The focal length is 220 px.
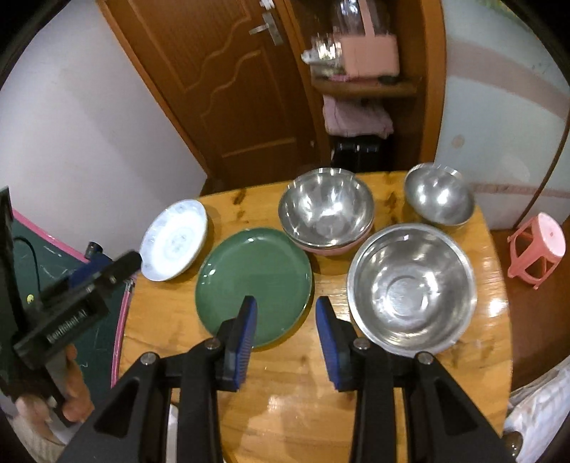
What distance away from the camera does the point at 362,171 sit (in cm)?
90.4

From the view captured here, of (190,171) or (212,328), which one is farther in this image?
(190,171)

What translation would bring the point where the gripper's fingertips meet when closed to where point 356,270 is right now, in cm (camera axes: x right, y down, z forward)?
(7.6, -0.8, 9.8)

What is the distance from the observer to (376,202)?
1.063 ft

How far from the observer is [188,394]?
51 mm

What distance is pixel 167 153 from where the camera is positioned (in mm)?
1126

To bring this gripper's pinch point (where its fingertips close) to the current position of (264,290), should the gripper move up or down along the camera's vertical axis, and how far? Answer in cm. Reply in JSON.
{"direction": "down", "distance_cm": 2.7}

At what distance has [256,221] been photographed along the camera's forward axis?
37.2 centimetres

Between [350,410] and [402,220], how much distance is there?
0.271 metres

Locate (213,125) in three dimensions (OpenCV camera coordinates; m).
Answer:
(-0.456, -0.761, 1.182)

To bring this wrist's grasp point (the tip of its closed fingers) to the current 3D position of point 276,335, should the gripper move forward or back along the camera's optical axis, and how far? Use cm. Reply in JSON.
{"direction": "forward", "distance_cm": 12.1}

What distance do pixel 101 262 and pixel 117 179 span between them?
1.795ft

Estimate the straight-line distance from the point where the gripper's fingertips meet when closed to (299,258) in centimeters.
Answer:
16.4

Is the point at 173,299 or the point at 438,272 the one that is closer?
the point at 438,272

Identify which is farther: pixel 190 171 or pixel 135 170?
pixel 190 171

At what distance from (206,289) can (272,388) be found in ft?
0.575

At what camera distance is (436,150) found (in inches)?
20.23

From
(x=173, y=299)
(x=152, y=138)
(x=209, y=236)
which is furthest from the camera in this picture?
(x=152, y=138)

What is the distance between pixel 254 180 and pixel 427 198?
1.367 m

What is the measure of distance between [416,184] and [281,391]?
0.332m

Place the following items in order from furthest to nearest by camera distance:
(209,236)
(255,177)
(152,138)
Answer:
(255,177) > (152,138) > (209,236)

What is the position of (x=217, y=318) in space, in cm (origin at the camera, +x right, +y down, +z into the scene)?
(-9.7, 10.6, 28.9)

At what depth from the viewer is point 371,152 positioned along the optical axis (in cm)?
81.1

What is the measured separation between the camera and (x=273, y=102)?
1044mm

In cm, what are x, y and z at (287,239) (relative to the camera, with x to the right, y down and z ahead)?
(0.2, -0.8, 30.9)

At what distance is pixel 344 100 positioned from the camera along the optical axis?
2.706 feet

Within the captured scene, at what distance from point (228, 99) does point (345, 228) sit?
1.188 metres
